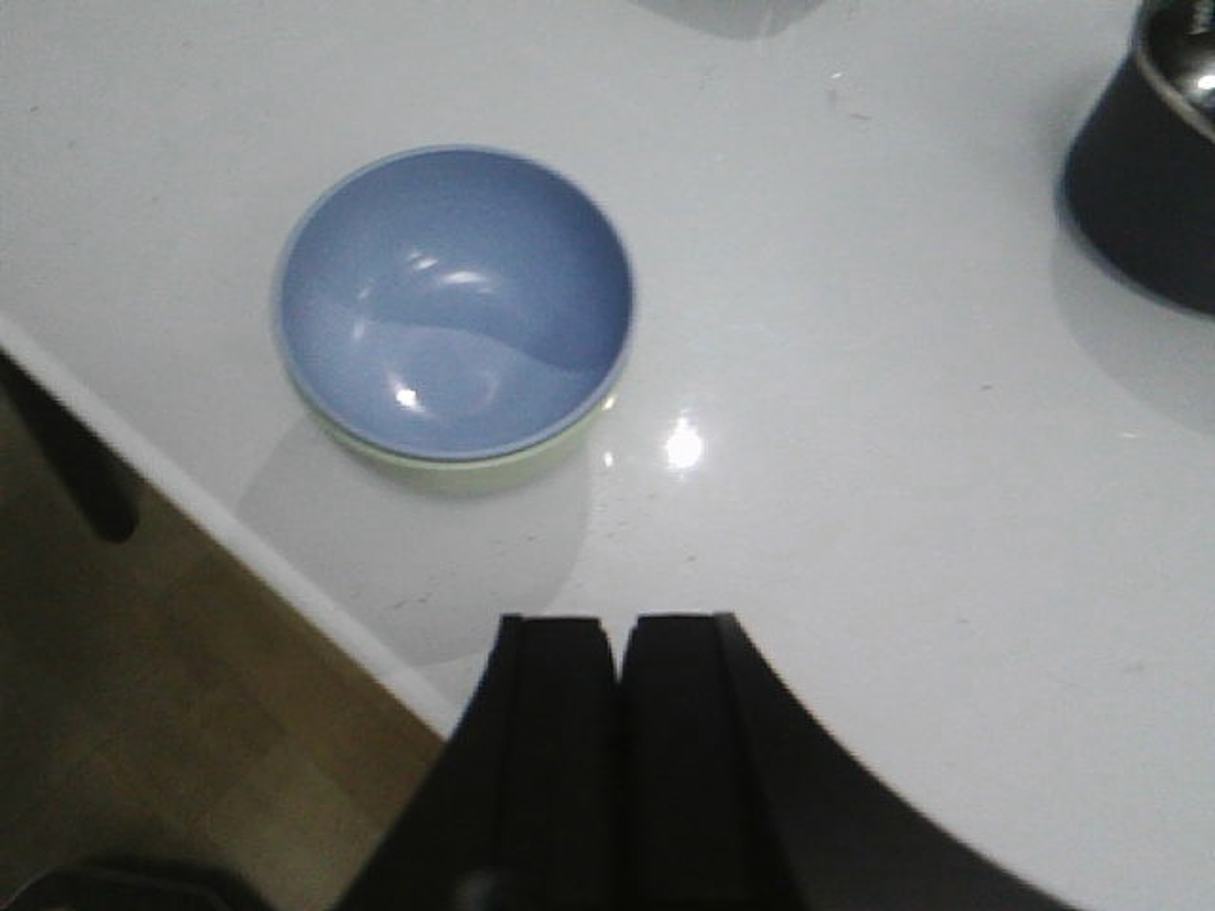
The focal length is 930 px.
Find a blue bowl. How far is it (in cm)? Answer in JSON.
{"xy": [452, 304], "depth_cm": 40.7}
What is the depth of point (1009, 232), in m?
0.50
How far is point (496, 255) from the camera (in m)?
0.40
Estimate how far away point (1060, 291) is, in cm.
47.6
